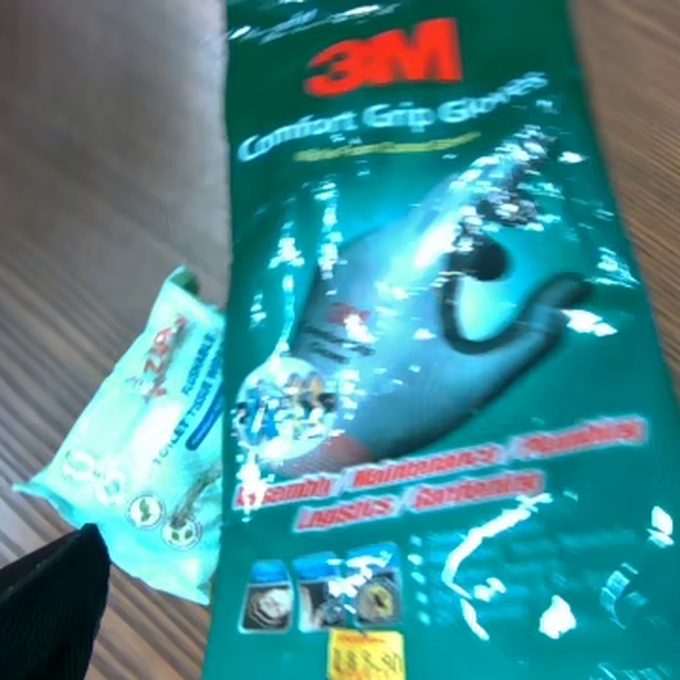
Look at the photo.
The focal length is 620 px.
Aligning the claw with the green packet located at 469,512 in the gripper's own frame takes 1.7 centimetres to the right and 3.8 centimetres down.
